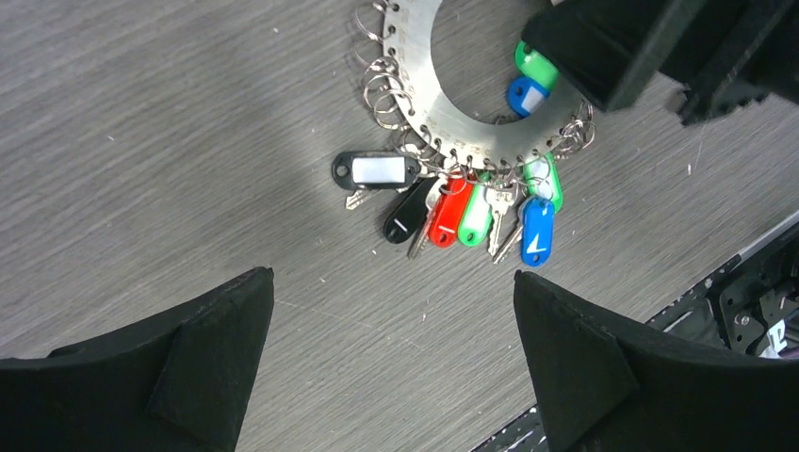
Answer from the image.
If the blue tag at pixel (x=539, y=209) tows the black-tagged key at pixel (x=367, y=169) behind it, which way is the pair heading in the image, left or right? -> Right.
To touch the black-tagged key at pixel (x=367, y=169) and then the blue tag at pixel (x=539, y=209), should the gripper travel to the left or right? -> Right.
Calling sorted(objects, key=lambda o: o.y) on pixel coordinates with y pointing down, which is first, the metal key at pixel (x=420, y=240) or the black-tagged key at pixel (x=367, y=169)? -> The black-tagged key.
